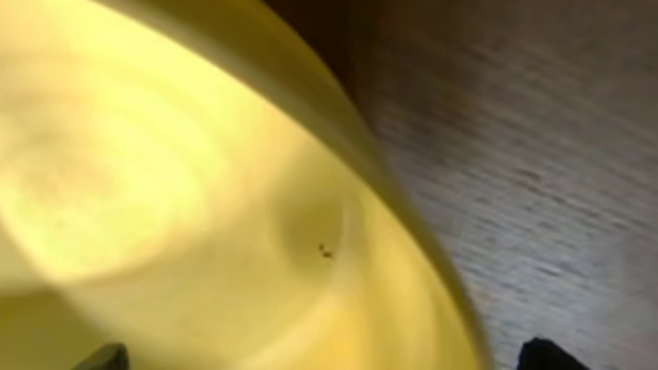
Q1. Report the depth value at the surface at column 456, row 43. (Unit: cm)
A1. 9.8

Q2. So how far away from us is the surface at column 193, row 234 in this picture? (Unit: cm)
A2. 11.3

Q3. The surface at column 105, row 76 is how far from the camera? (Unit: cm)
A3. 9.6

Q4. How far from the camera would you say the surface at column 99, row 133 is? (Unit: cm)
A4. 10.2

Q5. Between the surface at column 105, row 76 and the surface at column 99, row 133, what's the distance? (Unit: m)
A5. 0.010

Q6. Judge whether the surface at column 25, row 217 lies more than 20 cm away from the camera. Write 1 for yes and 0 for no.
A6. 0

